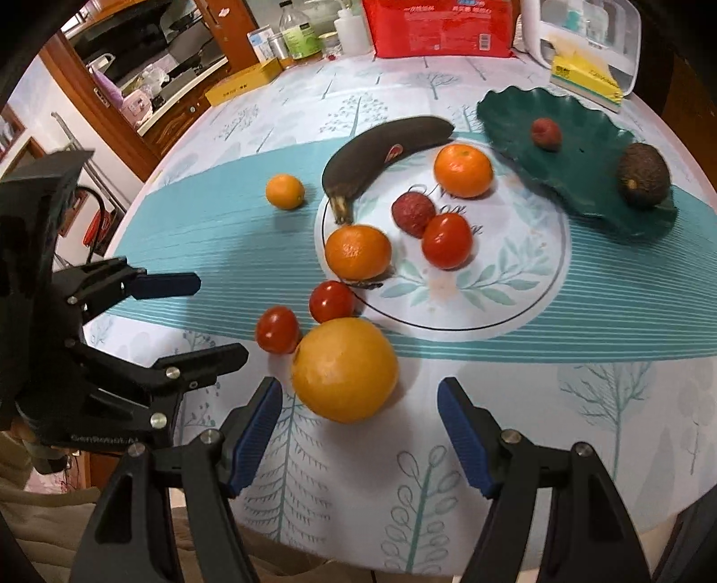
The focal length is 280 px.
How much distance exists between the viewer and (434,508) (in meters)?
0.12

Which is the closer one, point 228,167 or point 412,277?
point 412,277

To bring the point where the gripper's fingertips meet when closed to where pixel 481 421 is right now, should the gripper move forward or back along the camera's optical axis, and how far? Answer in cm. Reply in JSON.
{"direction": "back", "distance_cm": 4.7}

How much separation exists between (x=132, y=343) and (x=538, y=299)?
372 mm

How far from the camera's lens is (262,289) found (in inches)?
7.85

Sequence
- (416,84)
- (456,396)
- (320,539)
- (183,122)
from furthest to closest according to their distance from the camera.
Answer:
(183,122)
(416,84)
(320,539)
(456,396)

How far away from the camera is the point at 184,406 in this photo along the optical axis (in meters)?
0.18

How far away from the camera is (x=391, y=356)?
0.414 ft

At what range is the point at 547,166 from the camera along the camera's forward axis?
0.18 m

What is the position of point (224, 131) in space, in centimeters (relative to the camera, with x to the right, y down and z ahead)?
(-24.0, -31.4, 36.7)

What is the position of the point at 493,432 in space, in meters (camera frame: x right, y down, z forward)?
(0.044, 0.041, 0.076)

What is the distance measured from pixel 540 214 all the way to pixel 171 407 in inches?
10.37

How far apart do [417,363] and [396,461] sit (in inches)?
2.27

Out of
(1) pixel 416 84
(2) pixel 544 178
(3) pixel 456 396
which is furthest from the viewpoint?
(1) pixel 416 84

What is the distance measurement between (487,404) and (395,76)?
46.3cm

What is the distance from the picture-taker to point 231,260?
221 mm

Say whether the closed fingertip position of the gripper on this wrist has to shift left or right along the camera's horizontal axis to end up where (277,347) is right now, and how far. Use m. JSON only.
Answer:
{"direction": "left", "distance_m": 0.051}

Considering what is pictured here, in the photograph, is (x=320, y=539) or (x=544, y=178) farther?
(x=544, y=178)

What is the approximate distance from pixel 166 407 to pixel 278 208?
0.640ft

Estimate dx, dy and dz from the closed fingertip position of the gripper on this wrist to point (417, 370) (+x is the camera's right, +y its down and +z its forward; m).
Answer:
(0.032, -0.001, 0.022)

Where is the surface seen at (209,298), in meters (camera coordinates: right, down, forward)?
(-0.129, -0.009, 0.210)

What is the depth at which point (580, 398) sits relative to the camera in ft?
0.39

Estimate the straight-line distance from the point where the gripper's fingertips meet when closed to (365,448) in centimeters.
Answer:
4.4

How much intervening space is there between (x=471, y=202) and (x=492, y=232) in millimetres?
32

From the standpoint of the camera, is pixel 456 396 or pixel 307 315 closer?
pixel 456 396

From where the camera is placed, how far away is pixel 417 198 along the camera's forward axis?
166mm

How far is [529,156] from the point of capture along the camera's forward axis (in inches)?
7.34
